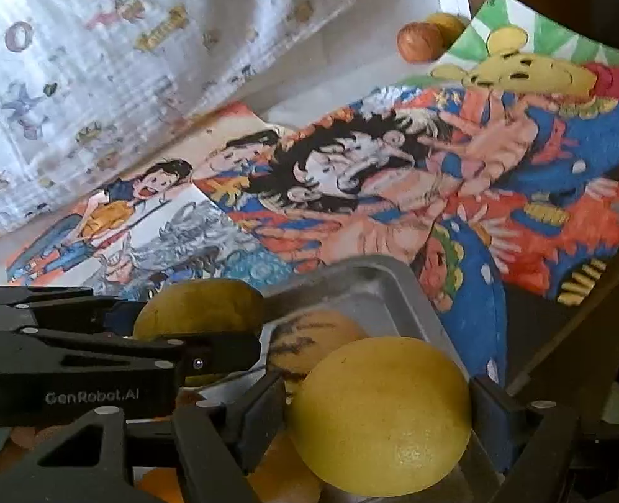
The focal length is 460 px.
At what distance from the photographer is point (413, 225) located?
32.7 centimetres

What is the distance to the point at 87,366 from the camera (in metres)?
0.146

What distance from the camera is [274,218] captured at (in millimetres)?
394

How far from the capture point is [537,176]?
316 millimetres

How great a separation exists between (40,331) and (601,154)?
0.358 metres

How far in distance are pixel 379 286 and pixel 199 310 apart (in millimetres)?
115

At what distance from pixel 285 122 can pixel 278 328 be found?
40.1cm

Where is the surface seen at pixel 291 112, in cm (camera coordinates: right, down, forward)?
(-2.7, -18.1, 58.9)

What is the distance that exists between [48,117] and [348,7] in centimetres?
42.8

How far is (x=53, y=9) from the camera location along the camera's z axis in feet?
1.338

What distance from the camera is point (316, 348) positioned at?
0.661 ft

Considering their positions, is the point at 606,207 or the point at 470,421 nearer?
the point at 470,421

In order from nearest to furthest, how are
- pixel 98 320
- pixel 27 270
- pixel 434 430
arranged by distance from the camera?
pixel 434 430 < pixel 98 320 < pixel 27 270

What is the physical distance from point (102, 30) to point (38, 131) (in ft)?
0.443

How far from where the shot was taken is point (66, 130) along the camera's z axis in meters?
0.480

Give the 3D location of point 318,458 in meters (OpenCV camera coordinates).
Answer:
(0.001, 0.059, 0.123)

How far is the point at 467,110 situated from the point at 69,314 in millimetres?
377

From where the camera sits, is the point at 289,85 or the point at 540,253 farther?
the point at 289,85

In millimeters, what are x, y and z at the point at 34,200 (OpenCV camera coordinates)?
(-342, -65, 500)

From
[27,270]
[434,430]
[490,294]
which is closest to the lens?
[434,430]

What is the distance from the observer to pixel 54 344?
0.157 m

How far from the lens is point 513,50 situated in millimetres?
538

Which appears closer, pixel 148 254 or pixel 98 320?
pixel 98 320
